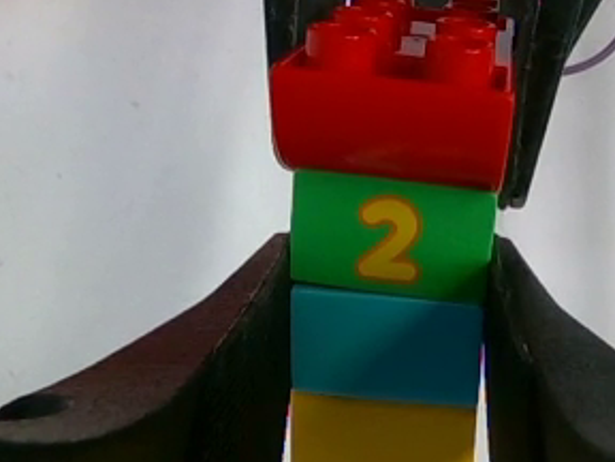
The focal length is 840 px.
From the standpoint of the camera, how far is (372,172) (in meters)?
0.120

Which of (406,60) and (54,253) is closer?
(406,60)

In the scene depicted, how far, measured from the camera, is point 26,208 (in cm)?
39.3

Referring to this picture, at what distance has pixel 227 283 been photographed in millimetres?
124

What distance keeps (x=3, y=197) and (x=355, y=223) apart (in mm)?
297

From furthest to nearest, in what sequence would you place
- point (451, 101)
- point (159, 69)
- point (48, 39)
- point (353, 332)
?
1. point (159, 69)
2. point (48, 39)
3. point (353, 332)
4. point (451, 101)

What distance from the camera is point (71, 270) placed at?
39.6cm

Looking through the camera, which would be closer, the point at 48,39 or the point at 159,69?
the point at 48,39

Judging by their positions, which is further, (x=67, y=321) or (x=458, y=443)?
(x=67, y=321)

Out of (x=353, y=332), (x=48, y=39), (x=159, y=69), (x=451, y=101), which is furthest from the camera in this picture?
(x=159, y=69)

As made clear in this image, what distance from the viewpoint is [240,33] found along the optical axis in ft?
1.652

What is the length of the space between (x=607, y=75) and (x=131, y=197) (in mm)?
527

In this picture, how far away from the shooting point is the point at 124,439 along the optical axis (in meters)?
0.067

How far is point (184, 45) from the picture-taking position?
47.7 centimetres

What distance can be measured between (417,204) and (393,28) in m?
0.027

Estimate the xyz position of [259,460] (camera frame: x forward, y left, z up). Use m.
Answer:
(0.112, 0.006, -0.029)

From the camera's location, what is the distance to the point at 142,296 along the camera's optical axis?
1.350ft

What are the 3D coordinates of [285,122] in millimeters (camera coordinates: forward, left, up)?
(115, 3, 15)

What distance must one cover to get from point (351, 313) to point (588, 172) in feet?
2.003

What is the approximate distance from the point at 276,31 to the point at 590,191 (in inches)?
23.86

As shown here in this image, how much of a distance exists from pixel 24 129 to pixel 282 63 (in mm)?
319

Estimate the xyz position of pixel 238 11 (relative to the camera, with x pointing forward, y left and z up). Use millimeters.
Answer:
(508, 42, 133)

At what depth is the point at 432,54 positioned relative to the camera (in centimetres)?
11.1
